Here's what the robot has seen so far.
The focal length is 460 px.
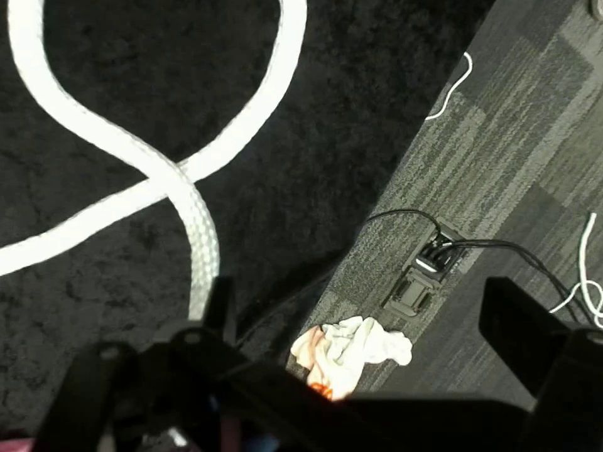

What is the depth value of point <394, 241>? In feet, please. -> 4.6 ft.
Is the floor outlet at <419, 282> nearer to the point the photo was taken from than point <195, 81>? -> No.
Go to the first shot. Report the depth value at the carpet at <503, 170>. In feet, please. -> 4.6 ft.
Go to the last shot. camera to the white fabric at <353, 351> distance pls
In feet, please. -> 4.6 ft.
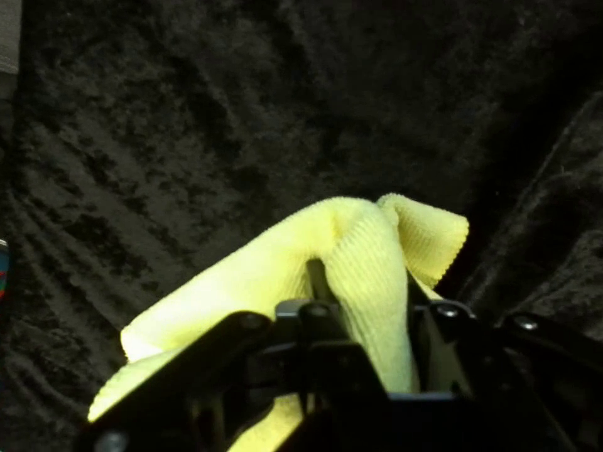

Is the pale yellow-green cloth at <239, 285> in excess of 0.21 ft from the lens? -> Yes.
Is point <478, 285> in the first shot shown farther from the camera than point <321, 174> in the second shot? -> Yes.
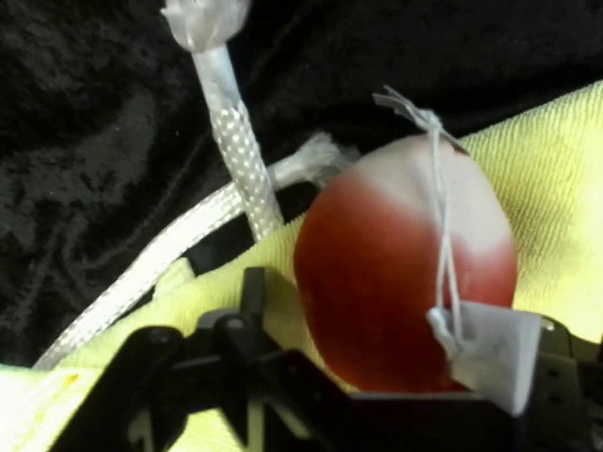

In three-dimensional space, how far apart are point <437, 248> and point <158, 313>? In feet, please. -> 0.3 ft.
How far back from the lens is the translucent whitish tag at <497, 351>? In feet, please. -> 0.3 ft.
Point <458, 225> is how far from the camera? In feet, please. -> 0.4 ft.
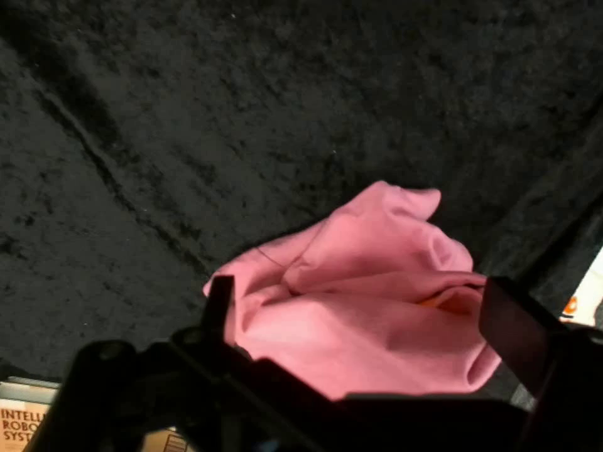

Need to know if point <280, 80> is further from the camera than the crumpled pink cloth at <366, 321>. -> Yes.
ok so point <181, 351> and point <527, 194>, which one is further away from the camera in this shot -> Point <527, 194>.
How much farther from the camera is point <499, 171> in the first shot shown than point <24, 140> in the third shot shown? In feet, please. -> 4.0 ft.
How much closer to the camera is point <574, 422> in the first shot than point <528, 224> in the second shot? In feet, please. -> 0.4 ft.
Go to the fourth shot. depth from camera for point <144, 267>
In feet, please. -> 1.0 ft.
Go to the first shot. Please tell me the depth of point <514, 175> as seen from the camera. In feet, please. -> 4.7 ft.
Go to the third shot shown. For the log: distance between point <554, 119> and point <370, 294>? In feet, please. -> 0.3 ft.
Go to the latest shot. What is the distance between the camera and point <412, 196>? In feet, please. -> 0.9 ft.
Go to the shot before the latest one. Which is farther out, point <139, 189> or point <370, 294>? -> Point <139, 189>.
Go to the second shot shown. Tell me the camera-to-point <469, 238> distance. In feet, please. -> 0.6 ft.
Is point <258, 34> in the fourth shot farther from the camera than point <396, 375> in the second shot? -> Yes.
